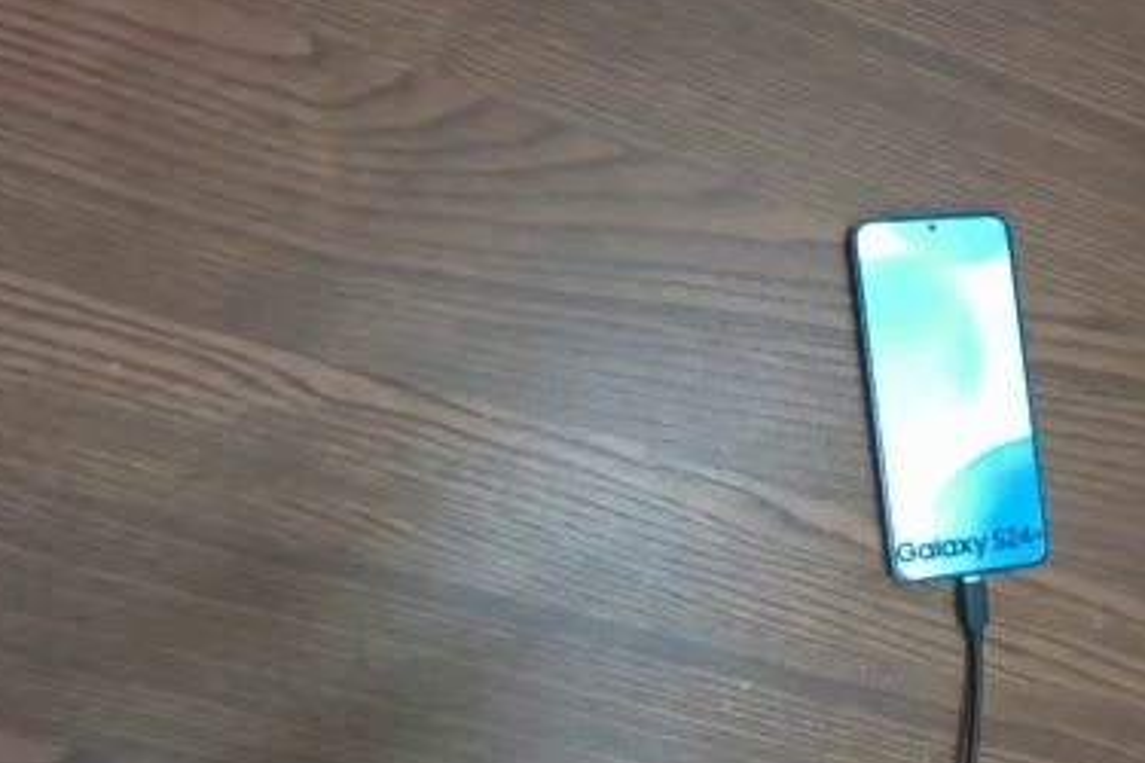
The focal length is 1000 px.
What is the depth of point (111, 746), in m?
0.363
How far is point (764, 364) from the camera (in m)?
0.421
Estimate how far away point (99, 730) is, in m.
0.362
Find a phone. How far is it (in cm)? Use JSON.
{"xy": [951, 398], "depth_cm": 43.0}
